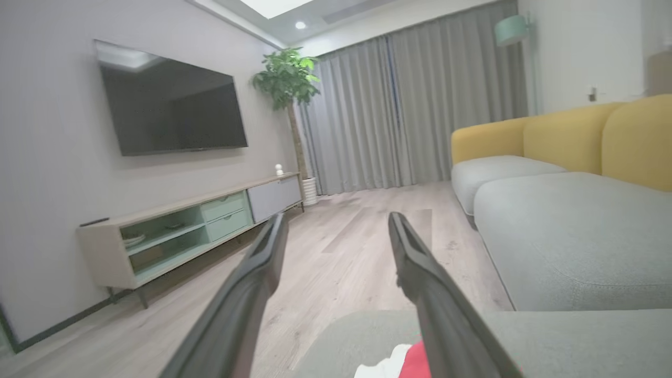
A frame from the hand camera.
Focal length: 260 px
Q: From where this photo was taken, how far away is pixel (231, 164) (m)? A rough figure will do.
A: 2.6
Q: Is pixel (296, 168) more in the foreground than pixel (239, 155)? Answer yes or no.
A: no
Q: Distance of pixel (371, 169) from the lens (m)? A rough figure will do.
A: 3.8
Q: Estimate the extra distance from the camera to pixel (376, 22) compared with pixel (153, 166). Answer in m. A rough figure will do.
A: 1.4
Q: What's the depth to pixel (253, 172) (m)? A rough figure will do.
A: 2.9
